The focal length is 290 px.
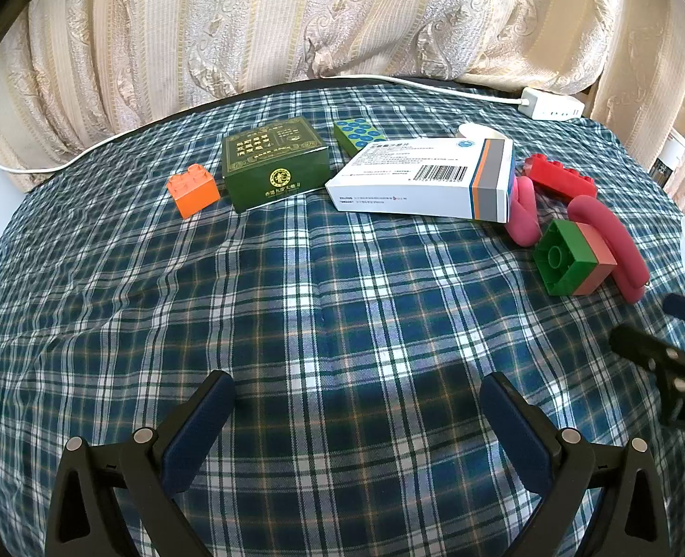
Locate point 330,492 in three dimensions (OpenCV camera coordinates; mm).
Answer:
(-6, 78, 85)

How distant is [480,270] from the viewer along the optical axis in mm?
144

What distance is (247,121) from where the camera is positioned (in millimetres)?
276

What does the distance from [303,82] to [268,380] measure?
407 millimetres

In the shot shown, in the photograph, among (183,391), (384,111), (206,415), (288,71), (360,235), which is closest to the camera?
(206,415)

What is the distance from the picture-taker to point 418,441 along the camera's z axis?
0.096 metres

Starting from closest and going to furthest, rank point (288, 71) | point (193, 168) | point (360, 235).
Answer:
point (360, 235)
point (193, 168)
point (288, 71)

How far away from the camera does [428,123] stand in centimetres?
26.1

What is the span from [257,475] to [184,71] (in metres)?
0.467

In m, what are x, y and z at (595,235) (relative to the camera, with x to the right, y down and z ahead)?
(0.148, -0.027, 0.121)

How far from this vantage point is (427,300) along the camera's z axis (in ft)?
0.442

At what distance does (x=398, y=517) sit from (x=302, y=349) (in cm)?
8.0

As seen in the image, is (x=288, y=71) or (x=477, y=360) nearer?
(x=477, y=360)

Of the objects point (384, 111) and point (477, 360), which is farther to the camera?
point (384, 111)

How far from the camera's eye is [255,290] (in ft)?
0.456

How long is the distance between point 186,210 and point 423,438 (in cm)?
19.4

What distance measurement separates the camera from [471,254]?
15.1 cm

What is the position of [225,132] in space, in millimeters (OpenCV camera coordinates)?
(-127, -158, 266)

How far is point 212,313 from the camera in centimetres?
13.2

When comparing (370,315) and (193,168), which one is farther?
(193,168)

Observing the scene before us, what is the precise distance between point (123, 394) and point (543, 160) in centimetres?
31.1

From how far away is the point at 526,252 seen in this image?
150mm

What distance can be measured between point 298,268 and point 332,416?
2.95 inches
